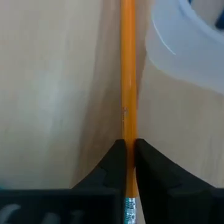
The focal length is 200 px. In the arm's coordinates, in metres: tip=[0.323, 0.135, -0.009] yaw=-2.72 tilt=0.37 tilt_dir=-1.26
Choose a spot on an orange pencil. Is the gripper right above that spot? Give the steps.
Orange pencil: at (127, 69)
Spot straight below the gripper: (129, 148)
Gap right in the picture ≈ -0.001 m
Gap up in the picture ≈ 0.041 m
Picture right, in the arm's axes = (cos(yaw), sin(yaw)) = (cos(-2.72), sin(-2.72)) = (-0.912, -0.409)
Picture up, in the arm's axes = (-sin(yaw), cos(yaw)) = (0.409, -0.912)
Move = gap right × picture right + gap up × picture up = -0.001 × (-0.912, -0.409) + 0.041 × (0.409, -0.912) = (0.018, -0.037) m
Goal = tip + move = (0.323, 0.135) + (0.018, -0.037) = (0.341, 0.098) m
Length of the move = √(0.018² + (-0.037)²) = 0.041 m
Lined up (within 0.02 m)? 0.041 ≥ 0.02, so no
